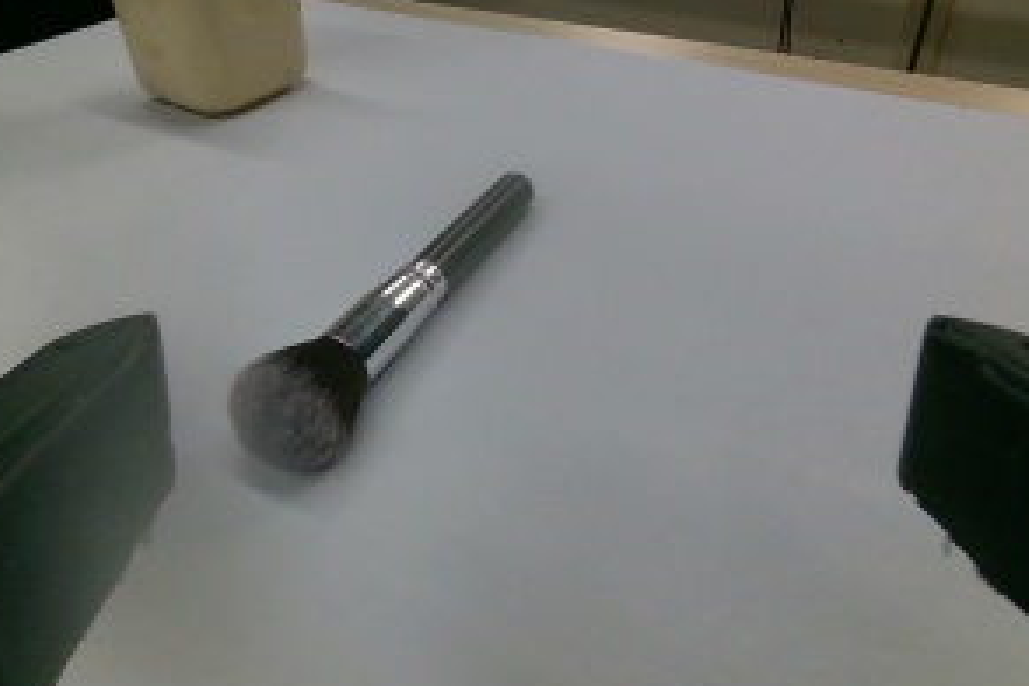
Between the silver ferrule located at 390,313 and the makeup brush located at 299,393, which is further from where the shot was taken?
silver ferrule
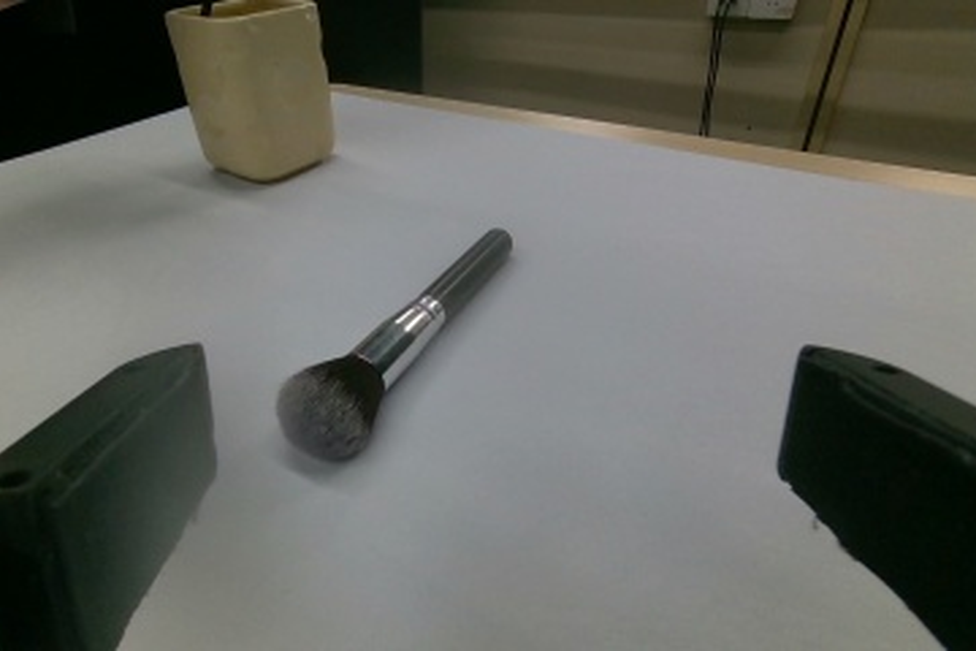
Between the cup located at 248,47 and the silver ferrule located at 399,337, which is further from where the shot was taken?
cup
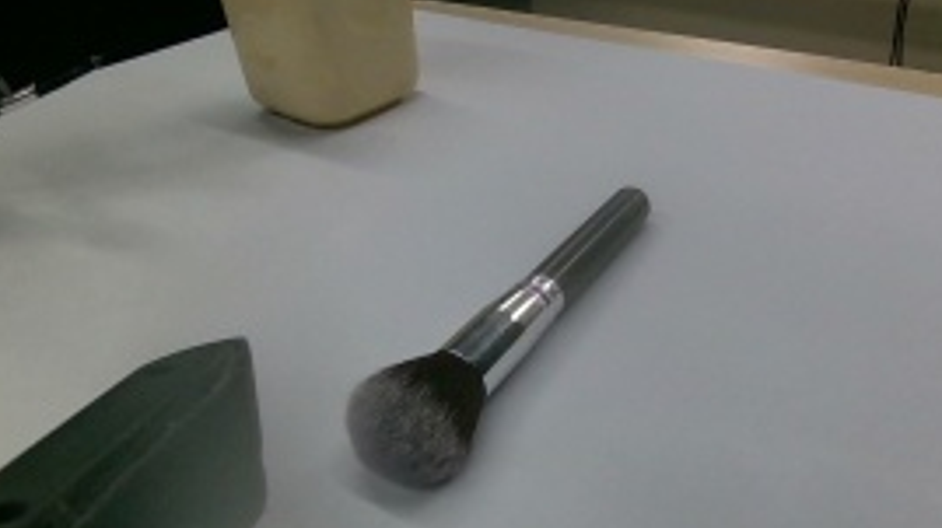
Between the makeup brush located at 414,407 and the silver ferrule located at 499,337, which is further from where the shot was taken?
silver ferrule
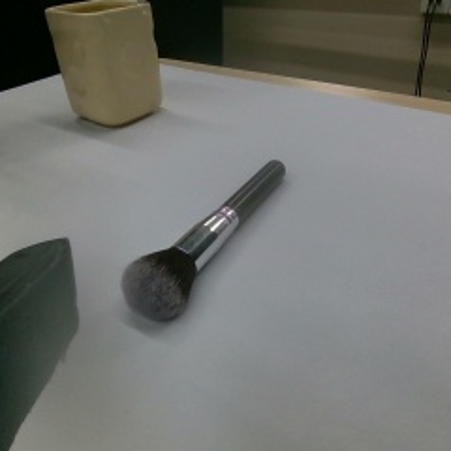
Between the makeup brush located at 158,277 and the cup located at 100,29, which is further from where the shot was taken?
cup
